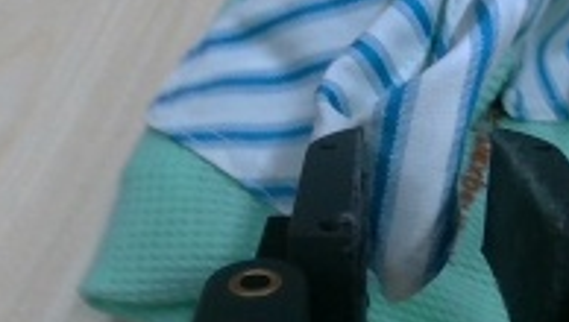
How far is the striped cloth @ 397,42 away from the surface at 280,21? Just about 4.7 cm.
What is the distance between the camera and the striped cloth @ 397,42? Roughly 10.6 cm.
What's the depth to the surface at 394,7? Depth: 10.6 cm.
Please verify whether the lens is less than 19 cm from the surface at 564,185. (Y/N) Y.
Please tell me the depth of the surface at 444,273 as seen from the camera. It's about 15.0 cm away.
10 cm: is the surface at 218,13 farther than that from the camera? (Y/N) Y.
